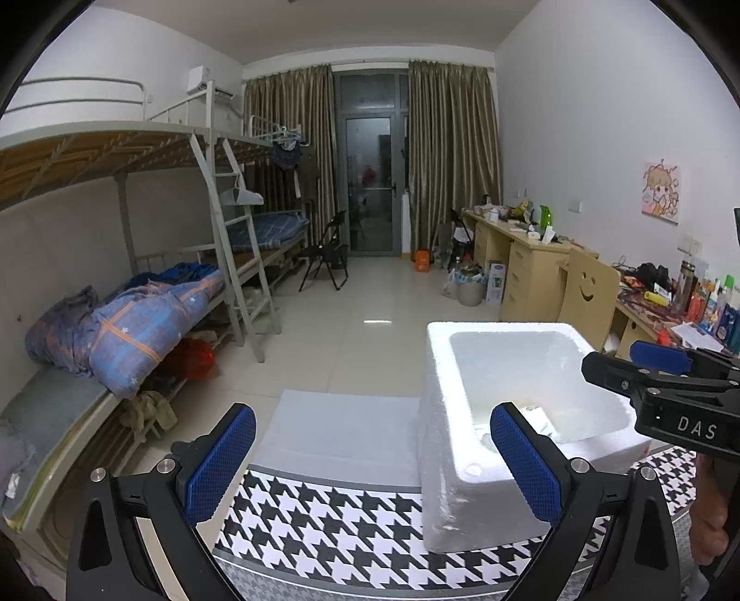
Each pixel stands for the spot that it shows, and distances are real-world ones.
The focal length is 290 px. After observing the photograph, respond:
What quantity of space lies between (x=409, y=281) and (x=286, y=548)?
2.86 meters

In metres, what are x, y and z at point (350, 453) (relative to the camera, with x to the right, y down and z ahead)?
(-0.026, 0.161, 0.323)

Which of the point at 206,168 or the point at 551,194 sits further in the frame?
the point at 551,194

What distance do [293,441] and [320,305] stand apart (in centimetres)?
217.6

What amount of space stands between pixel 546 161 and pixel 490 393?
2641mm

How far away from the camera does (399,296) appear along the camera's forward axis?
259.9 cm

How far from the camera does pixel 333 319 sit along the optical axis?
2226 millimetres

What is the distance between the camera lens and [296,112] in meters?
2.79

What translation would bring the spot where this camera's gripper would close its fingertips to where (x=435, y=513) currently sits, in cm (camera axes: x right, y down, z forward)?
(4.8, 11.0, 4.5)

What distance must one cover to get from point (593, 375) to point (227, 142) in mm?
2068

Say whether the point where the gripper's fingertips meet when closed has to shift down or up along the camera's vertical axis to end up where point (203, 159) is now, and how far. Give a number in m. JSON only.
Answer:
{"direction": "up", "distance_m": 0.916}

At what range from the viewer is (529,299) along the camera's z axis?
1.59 m

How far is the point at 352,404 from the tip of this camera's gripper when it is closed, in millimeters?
286

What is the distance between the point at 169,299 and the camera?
1.00 meters

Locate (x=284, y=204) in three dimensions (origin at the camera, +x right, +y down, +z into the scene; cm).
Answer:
(-113.8, -152.3, 334.1)

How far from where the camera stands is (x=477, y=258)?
8.663 ft

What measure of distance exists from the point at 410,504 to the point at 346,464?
0.300 feet

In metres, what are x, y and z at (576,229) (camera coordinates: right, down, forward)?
(1.541, -0.700, 1.660)

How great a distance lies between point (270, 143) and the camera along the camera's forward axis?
2071 millimetres

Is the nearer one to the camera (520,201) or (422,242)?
(520,201)

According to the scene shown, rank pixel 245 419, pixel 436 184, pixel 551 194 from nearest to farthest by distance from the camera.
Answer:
1. pixel 245 419
2. pixel 551 194
3. pixel 436 184

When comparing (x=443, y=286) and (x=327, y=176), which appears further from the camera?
(x=327, y=176)

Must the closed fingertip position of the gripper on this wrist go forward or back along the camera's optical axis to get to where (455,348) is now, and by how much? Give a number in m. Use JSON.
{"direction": "forward", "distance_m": 0.137}

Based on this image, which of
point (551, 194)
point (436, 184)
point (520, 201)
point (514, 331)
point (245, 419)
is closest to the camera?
point (245, 419)

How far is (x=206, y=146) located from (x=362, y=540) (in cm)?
191.4

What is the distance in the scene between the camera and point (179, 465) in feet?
0.21

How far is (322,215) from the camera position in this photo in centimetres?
340.4
